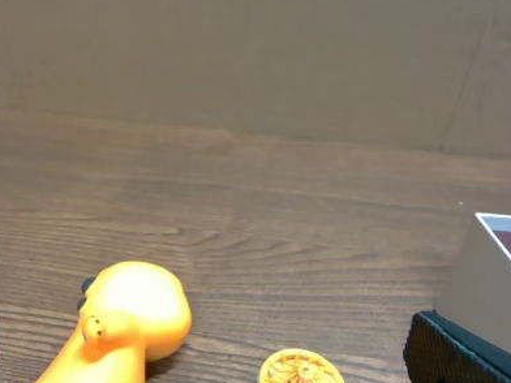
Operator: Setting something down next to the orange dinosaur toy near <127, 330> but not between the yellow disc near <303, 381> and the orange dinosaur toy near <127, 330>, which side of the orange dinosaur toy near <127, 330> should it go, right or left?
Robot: left
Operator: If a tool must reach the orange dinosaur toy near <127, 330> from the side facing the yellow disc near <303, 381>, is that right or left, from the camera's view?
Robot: right
